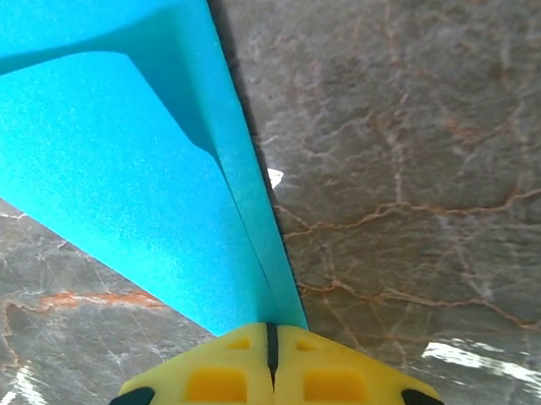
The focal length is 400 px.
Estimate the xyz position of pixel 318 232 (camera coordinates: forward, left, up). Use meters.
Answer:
(0.074, -0.009, -0.006)

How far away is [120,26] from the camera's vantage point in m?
0.06

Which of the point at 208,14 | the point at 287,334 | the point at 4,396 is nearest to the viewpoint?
the point at 208,14

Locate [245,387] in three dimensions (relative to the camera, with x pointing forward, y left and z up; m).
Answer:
(0.068, 0.004, -0.031)

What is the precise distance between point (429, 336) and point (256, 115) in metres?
0.05

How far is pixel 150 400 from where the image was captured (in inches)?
2.36

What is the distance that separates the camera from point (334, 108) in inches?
2.38

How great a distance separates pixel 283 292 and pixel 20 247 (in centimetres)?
8.2

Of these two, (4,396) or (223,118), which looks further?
(4,396)

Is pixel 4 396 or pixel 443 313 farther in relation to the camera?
pixel 4 396

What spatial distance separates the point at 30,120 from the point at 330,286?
71 millimetres

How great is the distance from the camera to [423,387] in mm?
64

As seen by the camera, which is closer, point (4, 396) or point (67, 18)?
point (67, 18)

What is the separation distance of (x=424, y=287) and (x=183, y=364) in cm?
4.5

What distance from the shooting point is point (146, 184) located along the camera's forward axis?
0.265 ft

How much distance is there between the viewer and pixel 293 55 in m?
0.06

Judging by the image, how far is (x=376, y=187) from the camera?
0.213 ft

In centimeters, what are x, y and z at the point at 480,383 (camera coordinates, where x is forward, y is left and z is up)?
(7.8, -4.2, -3.6)

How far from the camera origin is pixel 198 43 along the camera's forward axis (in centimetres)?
6.1

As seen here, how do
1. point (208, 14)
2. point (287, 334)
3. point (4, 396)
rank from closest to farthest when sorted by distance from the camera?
point (208, 14) < point (287, 334) < point (4, 396)

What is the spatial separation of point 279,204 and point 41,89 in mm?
51

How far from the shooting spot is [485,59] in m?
0.05
